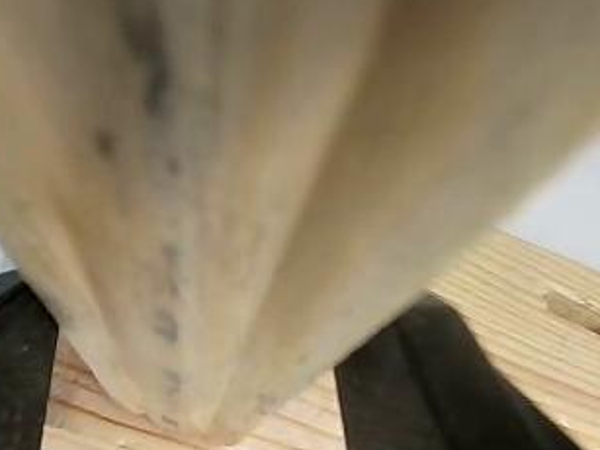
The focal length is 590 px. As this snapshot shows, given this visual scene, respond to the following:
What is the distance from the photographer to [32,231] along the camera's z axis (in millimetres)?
64

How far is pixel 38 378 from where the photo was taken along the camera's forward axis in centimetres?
7.7

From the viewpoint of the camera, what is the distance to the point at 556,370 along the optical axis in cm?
16.4

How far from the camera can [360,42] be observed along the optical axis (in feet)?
0.172

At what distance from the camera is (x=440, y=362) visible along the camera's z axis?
6.5 cm

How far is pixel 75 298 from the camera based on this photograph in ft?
0.233

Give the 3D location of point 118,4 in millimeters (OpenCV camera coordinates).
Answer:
(-15, -19, 49)

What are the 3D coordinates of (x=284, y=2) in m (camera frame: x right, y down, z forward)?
(-0.001, -0.018, 0.050)

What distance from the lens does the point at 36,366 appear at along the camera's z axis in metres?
0.075

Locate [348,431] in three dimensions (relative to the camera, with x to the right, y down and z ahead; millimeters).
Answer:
(6, 27, 79)

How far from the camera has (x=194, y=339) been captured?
0.069 meters

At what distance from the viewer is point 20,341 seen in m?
0.069
